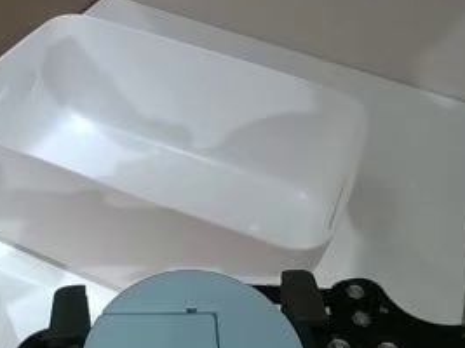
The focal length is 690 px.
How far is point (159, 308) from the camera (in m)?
0.166
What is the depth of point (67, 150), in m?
0.662
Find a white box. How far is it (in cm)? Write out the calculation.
Pixel: (126, 152)
Edges: (109, 284), (181, 44)
Span in pixels = sqrt((181 - 109)^2 + (284 - 44)^2) = 251 px
Actual span: about 22.0 cm
Distance = focal length * actual span / span in pixels = 690 * 22.0 / 251 = 60.5 cm
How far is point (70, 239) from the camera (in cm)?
52.0
